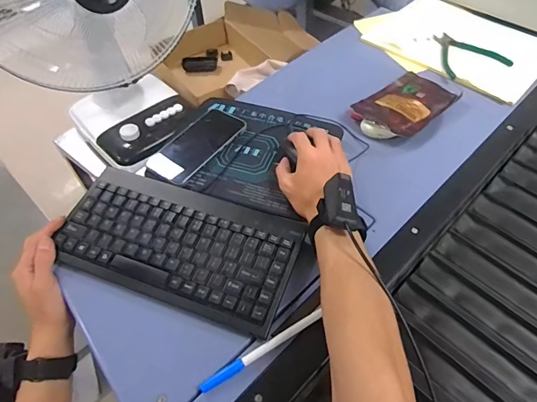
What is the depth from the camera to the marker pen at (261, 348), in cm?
40.5
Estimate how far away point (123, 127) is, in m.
0.967
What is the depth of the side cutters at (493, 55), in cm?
72.9
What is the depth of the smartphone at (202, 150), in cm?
59.7
